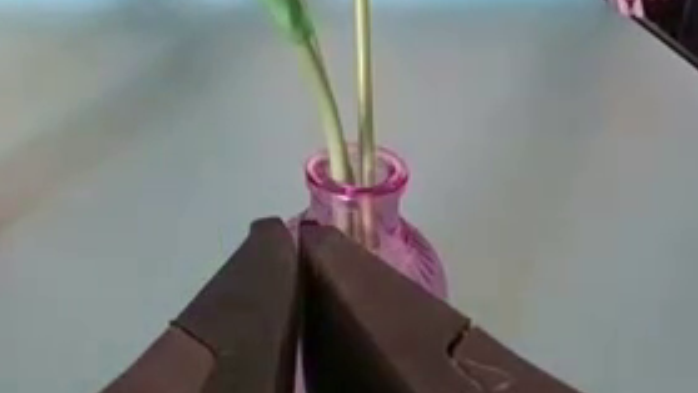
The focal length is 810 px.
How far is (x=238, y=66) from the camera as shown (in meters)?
0.574

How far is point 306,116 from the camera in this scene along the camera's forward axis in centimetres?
52.0

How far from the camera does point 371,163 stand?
23.8 centimetres

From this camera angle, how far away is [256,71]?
571 mm

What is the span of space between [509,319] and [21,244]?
0.775ft

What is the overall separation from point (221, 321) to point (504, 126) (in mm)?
466

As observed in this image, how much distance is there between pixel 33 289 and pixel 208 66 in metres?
0.249

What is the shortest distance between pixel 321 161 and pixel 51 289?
0.187m

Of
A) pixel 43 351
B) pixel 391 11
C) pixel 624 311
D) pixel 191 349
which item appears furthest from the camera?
pixel 391 11

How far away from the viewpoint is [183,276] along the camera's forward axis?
0.384 m

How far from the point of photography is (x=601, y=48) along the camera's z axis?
24.92 inches

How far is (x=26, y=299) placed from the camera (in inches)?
14.27

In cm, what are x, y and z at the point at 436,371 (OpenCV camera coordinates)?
(0.7, 1.4, 6.9)

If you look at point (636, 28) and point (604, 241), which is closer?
point (604, 241)

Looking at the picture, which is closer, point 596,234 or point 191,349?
point 191,349

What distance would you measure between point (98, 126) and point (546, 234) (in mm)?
271

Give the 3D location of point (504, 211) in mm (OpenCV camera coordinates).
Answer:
(79, 7, 446)

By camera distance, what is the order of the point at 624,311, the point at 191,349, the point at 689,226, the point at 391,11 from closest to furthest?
the point at 191,349, the point at 624,311, the point at 689,226, the point at 391,11

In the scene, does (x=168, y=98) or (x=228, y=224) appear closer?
(x=228, y=224)

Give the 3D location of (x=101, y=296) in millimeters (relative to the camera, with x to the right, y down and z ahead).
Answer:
(-115, 46, 368)

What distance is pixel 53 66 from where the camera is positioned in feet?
1.832

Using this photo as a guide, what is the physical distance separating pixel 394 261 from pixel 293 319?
16.5cm

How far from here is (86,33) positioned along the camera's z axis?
0.611 meters
